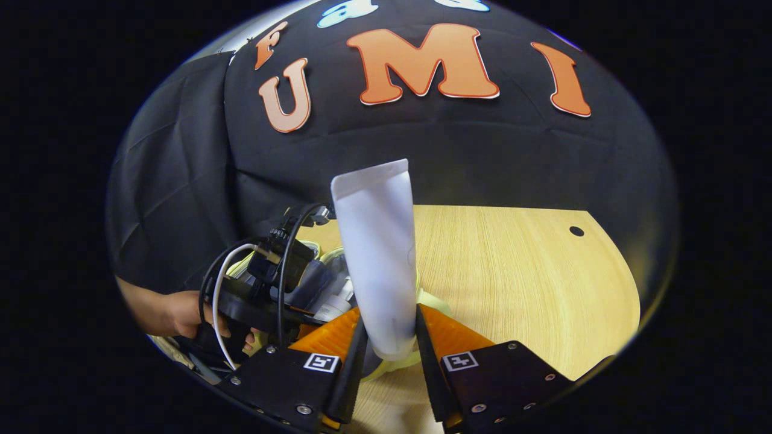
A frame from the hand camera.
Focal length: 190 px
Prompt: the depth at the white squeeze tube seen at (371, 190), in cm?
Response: 7.7 centimetres

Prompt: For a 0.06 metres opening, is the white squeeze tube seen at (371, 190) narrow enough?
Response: yes

